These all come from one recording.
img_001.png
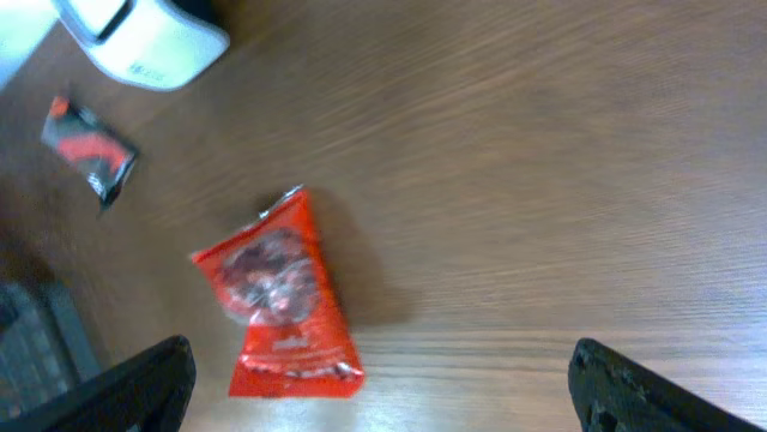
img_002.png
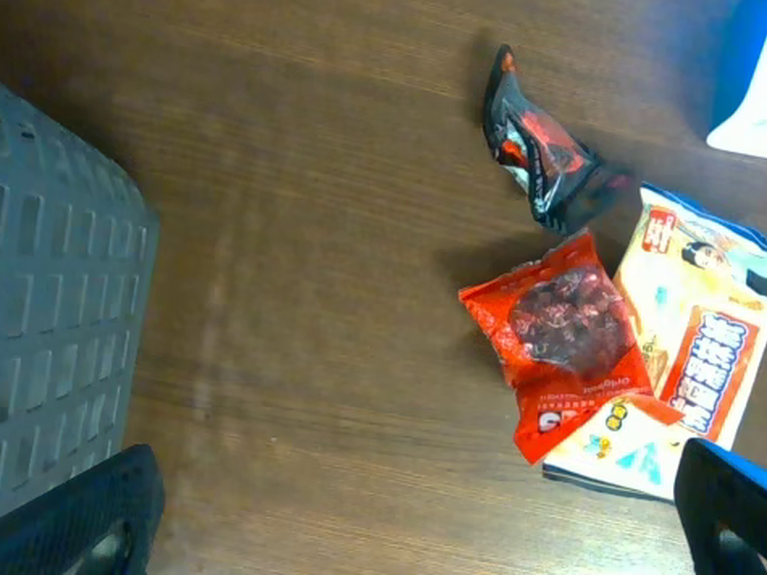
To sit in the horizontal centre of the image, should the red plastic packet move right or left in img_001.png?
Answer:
right
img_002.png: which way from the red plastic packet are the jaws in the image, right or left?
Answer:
left
